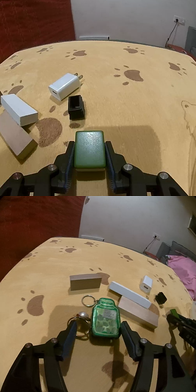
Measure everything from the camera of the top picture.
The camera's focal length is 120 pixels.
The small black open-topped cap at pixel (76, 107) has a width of 19 mm.
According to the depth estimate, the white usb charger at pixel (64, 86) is 173 mm from the camera.
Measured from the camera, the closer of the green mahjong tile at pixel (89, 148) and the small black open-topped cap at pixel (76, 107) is the green mahjong tile.
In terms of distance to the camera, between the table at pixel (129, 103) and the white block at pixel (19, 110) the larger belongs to the table.
